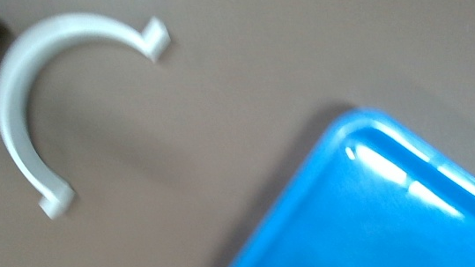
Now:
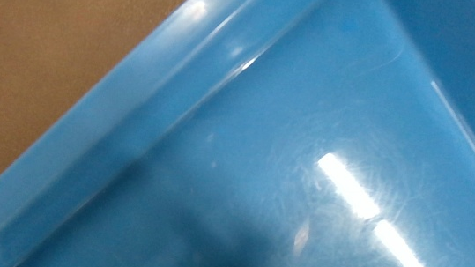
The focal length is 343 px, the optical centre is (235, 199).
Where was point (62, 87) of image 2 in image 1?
[244, 211]
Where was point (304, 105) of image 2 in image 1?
[342, 189]
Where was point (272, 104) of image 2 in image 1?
[329, 192]
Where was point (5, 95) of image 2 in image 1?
[223, 221]
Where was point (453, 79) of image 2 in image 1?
[400, 162]
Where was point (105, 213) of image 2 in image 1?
[272, 254]
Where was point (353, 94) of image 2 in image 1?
[361, 178]
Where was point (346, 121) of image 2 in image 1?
[361, 189]
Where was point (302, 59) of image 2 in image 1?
[336, 172]
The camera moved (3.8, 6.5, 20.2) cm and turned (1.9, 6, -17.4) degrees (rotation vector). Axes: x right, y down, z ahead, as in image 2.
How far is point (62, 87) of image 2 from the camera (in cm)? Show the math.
Same point in image 1: (244, 211)
Lens distortion: small
Corrected for the turn = (244, 211) rotated by (-1.9, -6, 17.4) degrees = (203, 219)
Parallax in x = 203 - 62 = 141 px
Pixels from centre = 203 - 235 = -32 px
Depth = (focal length × move right - pixels from centre × move ahead) / parallax = (343 × 3.8 - (-32) × 20.2) / 141 = (1303.4 - (-646.4)) / 141 = 1949.8 / 141 = 13.8 cm
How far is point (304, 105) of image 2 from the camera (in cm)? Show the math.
Same point in image 1: (342, 189)
Lens distortion: small
Corrected for the turn = (342, 189) rotated by (-1.9, -6, 17.4) degrees = (301, 227)
Parallax in y = 227 - 105 = 122 px
Pixels from centre = 227 - 199 = 28 px
Depth = (focal length × move down - pixels from centre × move ahead) / parallax = (343 × 6.5 - 28 × 20.2) / 122 = (2229.5 - 565.6) / 122 = 1663.9 / 122 = 13.6 cm
